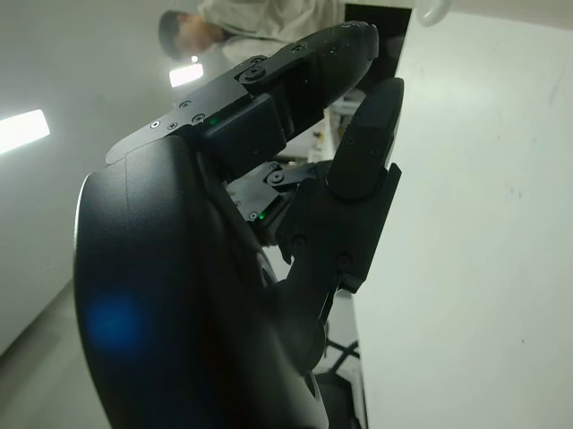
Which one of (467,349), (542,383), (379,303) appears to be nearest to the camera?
(542,383)

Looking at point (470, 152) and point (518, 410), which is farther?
point (470, 152)

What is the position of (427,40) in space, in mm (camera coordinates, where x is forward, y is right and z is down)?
(402, 225, -255)

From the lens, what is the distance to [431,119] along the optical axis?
1.198 feet

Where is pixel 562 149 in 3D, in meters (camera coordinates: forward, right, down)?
(0.171, 0.188, -0.039)

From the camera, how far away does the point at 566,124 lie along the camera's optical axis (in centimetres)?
16.9

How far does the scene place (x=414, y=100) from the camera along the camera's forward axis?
0.431 m

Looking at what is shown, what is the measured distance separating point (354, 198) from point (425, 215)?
332mm

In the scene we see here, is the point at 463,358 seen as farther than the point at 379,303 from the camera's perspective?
No

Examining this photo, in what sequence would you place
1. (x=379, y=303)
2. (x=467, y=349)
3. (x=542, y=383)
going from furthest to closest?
(x=379, y=303) → (x=467, y=349) → (x=542, y=383)

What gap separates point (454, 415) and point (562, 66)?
1.057 feet

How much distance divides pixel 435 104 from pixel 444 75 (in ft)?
0.115

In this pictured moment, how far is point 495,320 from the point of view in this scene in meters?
0.223

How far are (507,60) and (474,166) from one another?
0.314 feet

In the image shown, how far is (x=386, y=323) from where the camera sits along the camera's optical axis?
487 millimetres

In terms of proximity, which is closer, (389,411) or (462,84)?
(462,84)

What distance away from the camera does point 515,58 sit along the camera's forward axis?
0.717 feet

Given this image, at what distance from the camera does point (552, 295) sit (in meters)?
0.171

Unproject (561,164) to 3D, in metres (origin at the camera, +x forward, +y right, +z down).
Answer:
(0.172, 0.188, -0.029)

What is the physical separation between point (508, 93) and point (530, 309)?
0.580 feet

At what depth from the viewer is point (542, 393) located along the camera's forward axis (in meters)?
0.169

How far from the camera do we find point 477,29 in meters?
0.276

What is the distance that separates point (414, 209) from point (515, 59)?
0.218 m
